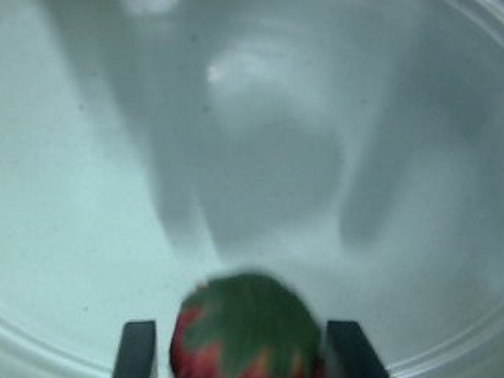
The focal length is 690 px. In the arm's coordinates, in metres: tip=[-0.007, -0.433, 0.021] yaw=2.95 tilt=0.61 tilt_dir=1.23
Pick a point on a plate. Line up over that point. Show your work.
Plate: pixel (88, 81)
Where the gripper would land: (248, 275)
Error right in the picture ≈ -0.033 m
Error up in the picture ≈ 0.061 m
Picture right, in the arm's axes = (cos(yaw), sin(yaw)) = (cos(2.95), sin(2.95)) = (-0.982, 0.190)
Picture up, in the arm's axes = (-sin(yaw), cos(yaw)) = (-0.190, -0.982)
Move = error right × picture right + error up × picture up = -0.033 × (-0.982, 0.190) + 0.061 × (-0.190, -0.982) = (0.021, -0.066) m
Goal = tip + move = (-0.007, -0.433) + (0.021, -0.066) = (0.014, -0.499) m
Length of the move = √(0.021² + (-0.066)²) = 0.069 m
Already lined up (within 0.02 m)? 0.069 ≥ 0.02, so no
